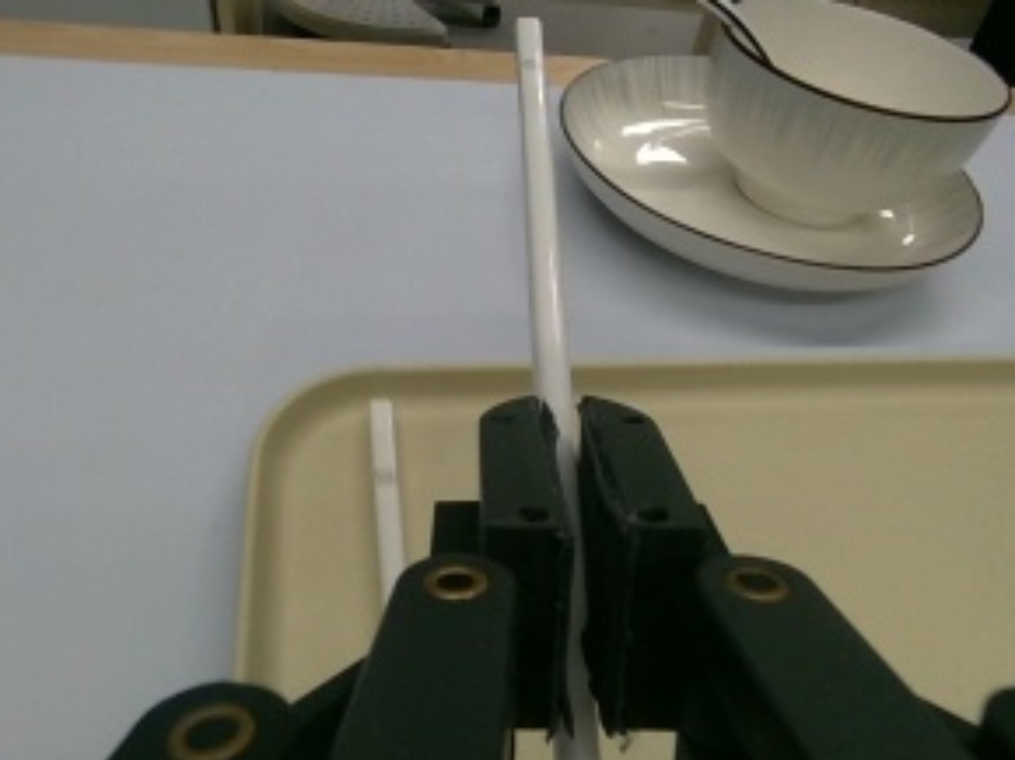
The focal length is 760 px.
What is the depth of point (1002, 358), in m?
0.264
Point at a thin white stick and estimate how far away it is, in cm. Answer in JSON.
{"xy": [579, 758], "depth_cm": 8.7}
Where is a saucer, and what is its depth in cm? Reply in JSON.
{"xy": [635, 120], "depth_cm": 36.1}
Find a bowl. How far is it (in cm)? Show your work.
Pixel: (852, 120)
Edge pixels: (713, 76), (965, 161)
Span in pixels = sqrt((965 - 713)**2 + (161 - 76)**2) = 266 px
Physical span ~ 9.7 cm
Depth = focal length * physical span / span in pixels = 760 * 9.7 / 266 = 27.7 cm
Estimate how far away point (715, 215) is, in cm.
31.9
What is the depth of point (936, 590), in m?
0.210
